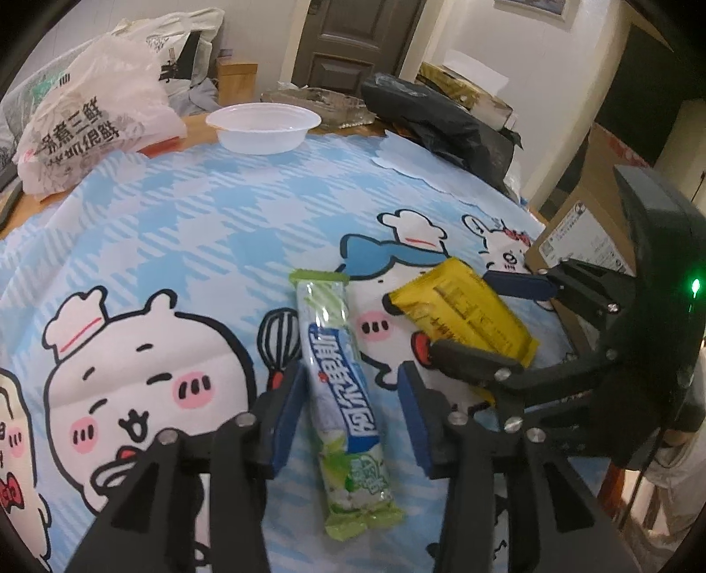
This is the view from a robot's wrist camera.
Locate the yellow snack packet and estimate the distance from the camera (mm).
=> <463, 313>, 155mm
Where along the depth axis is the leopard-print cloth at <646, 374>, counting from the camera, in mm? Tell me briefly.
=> No leopard-print cloth in view, so I can't say.
Which of the surface at <183, 310> and the surface at <512, 415> is the camera farther from? Tell me briefly.
=> The surface at <183, 310> is the more distant one.
What's the straight distance from the surface at <440, 200> over to the green snack stick at <342, 397>, in mm? Tell me briefly.
=> It's about 254mm.
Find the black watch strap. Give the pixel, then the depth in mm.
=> I can't answer that: there isn't a black watch strap in the photo.
